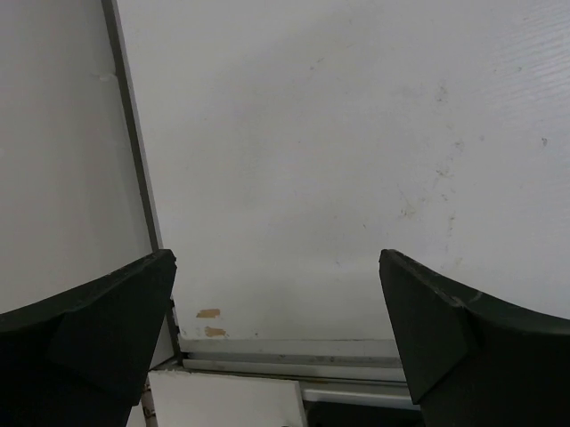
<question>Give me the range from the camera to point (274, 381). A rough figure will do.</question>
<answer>30 cm</answer>
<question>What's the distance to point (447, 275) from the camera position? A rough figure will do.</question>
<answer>23 cm</answer>
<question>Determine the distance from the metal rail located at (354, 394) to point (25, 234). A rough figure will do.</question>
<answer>33 cm</answer>
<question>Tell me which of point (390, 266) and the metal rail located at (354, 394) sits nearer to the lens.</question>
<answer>point (390, 266)</answer>
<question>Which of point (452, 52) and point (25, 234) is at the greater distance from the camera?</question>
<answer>point (25, 234)</answer>
